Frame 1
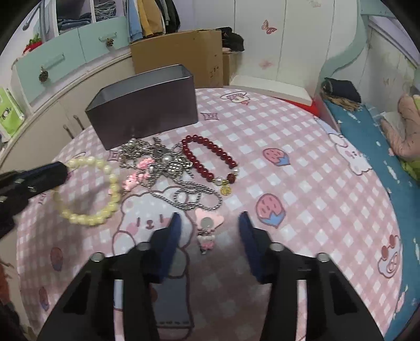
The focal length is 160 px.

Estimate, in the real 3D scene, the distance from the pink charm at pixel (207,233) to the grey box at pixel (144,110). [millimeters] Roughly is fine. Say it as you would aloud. One hundred fifty-seven millimetres.
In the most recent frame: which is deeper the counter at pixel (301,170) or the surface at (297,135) The surface at (297,135).
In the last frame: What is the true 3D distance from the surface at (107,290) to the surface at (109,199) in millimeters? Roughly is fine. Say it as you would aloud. One hundred sixteen millimetres.
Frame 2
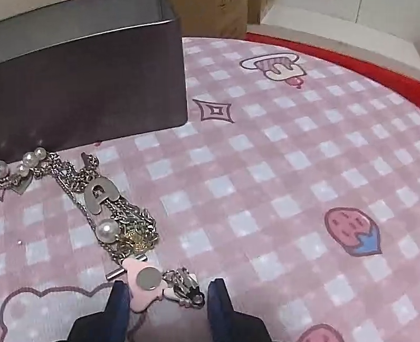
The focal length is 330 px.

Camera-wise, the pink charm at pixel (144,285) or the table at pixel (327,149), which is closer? The pink charm.
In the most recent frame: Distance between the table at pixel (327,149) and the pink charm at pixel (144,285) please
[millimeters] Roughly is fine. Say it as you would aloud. One hundred twenty-eight millimetres.
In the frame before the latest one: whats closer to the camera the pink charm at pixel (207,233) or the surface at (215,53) The pink charm at pixel (207,233).
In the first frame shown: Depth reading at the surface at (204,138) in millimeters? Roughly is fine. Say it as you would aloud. One hundred ninety-four millimetres.
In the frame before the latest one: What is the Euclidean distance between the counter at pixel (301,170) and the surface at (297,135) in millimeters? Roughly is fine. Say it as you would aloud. Sixty-two millimetres.
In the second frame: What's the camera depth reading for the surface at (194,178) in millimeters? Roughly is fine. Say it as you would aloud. One hundred sixty-nine millimetres.
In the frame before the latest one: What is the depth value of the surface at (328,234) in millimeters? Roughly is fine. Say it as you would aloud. One hundred ten millimetres.
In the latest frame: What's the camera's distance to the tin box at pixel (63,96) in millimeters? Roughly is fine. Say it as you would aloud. One hundred sixty-one millimetres.
